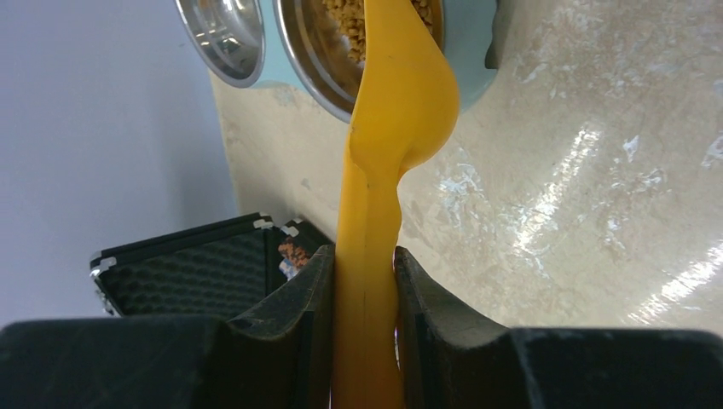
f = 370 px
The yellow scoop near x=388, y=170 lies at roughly 14 centimetres from the camera.
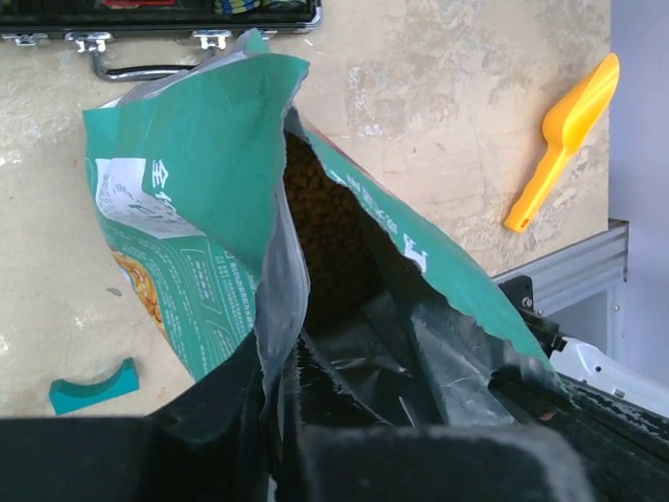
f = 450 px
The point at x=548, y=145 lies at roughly 60 centimetres from the camera.
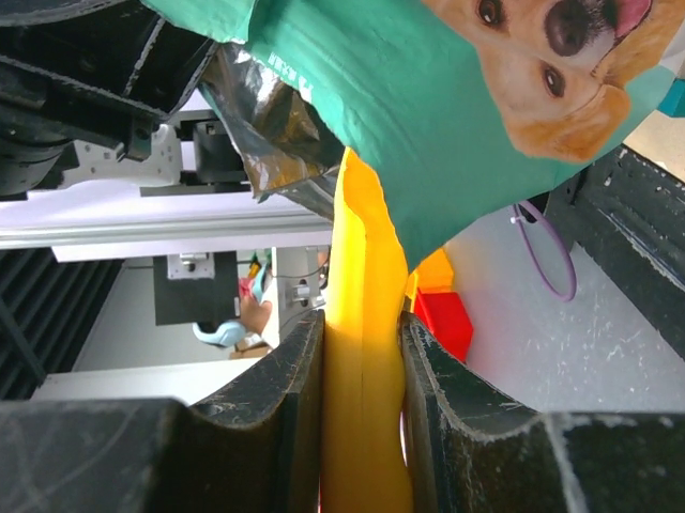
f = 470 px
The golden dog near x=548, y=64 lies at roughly 17 centimetres from the camera.
